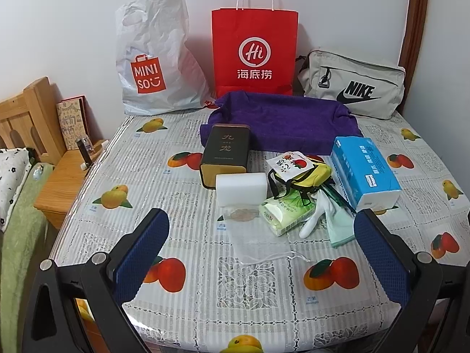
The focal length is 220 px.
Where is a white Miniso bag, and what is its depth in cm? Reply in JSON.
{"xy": [154, 58], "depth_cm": 45.1}
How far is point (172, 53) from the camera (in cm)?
46.2
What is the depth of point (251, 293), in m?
0.245
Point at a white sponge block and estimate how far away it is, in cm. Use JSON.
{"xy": [242, 188], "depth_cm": 33.9}
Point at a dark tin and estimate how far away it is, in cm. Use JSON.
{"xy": [226, 154], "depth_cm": 37.0}
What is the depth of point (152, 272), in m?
0.249
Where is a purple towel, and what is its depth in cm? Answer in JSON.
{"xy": [280, 121], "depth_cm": 56.9}
